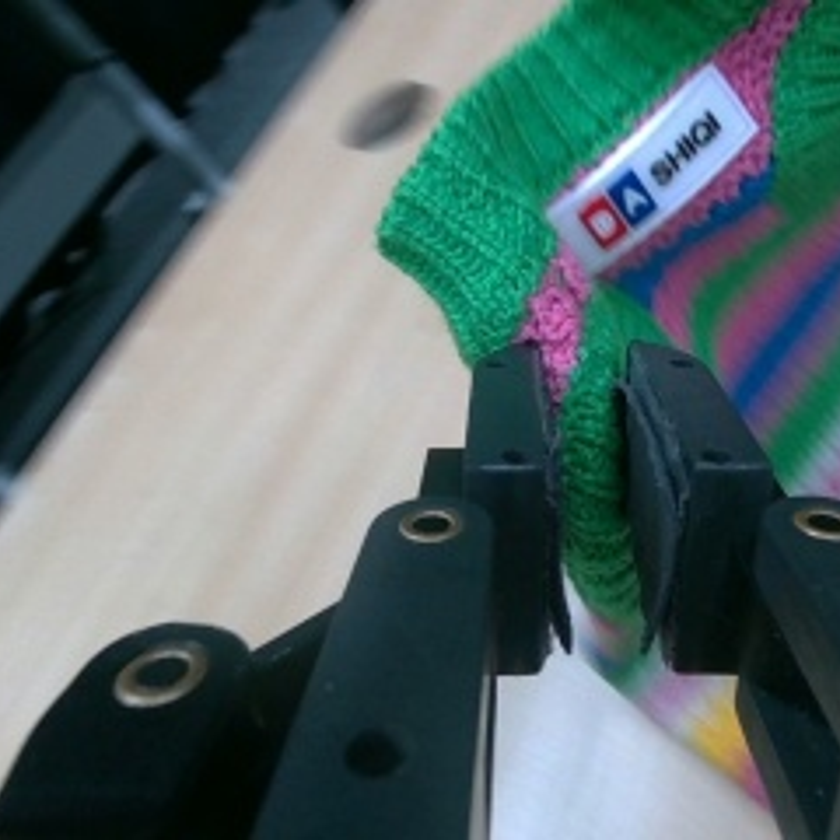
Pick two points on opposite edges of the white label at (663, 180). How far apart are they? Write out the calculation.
True size ≈ 1.4 cm
Edges: (627, 142), (684, 203)
Apparent size = sqrt((684 - 627)^2 + (203 - 142)^2) = 83 px
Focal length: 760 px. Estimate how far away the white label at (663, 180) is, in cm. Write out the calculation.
Distance = focal length * true size / apparent size = 760 * 1.4 / 83 = 12.8 cm
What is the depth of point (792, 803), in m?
0.066
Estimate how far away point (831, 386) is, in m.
0.201
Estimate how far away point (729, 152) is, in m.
0.126
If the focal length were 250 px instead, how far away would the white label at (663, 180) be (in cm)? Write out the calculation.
Distance = focal length * true size / apparent size = 250 * 1.4 / 83 = 4.2 cm
